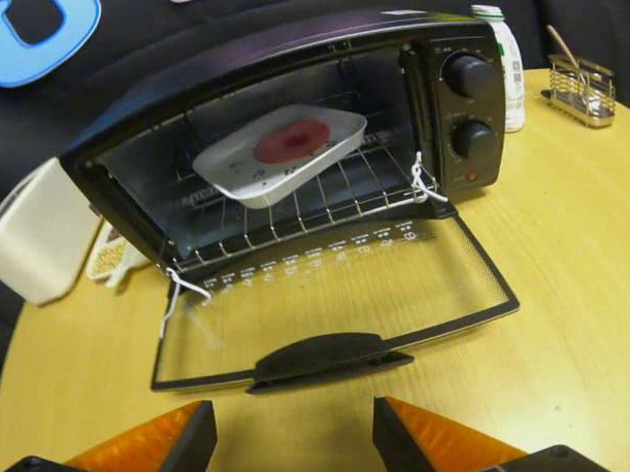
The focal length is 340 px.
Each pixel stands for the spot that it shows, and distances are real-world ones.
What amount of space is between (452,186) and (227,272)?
225 millimetres

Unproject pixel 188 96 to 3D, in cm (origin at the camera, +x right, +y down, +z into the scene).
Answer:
(-7.9, -10.5, 19.0)

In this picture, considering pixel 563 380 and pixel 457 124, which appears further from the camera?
pixel 457 124

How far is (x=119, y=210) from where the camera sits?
24.5 centimetres

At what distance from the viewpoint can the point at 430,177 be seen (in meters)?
0.269

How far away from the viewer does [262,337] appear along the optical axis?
0.868ft

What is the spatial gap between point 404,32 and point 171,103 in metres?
0.158

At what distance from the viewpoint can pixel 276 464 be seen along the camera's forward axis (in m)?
0.183

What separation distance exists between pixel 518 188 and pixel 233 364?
336mm

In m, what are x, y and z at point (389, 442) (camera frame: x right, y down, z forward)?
(0.032, 0.096, 0.112)

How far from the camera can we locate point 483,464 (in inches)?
2.77

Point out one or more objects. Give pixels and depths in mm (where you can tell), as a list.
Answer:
- white box [37, 230]: 346 mm
- oven [286, 131]: 336 mm
- table [605, 275]
- wire rack [306, 203]
- wire holder [582, 89]

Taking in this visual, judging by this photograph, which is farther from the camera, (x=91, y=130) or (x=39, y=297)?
(x=39, y=297)

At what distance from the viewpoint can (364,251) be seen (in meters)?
0.298

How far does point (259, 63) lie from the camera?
0.181m

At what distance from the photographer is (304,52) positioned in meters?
0.178

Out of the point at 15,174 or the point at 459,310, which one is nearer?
the point at 459,310

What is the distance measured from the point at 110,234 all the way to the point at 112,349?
216 millimetres
